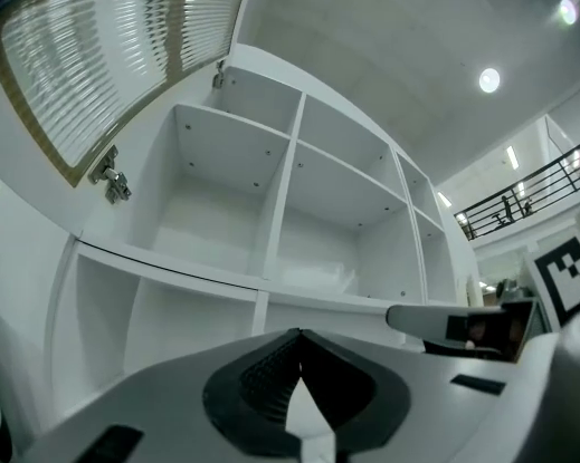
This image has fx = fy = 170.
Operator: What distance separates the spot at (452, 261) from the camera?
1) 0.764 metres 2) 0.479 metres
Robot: 2
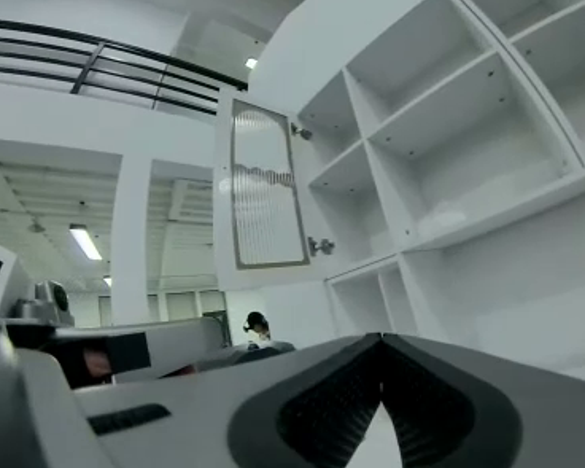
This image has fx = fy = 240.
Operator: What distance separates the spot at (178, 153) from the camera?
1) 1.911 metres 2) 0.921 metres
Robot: 1
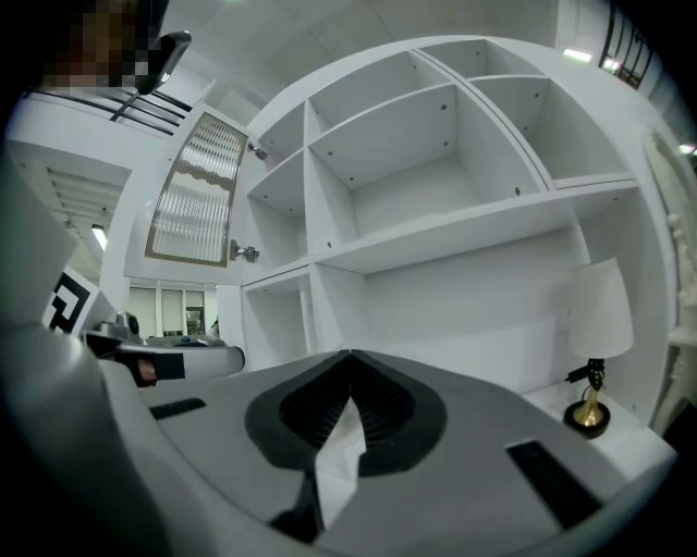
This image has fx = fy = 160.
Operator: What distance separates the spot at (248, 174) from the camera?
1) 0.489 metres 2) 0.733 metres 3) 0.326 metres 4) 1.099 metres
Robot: 1
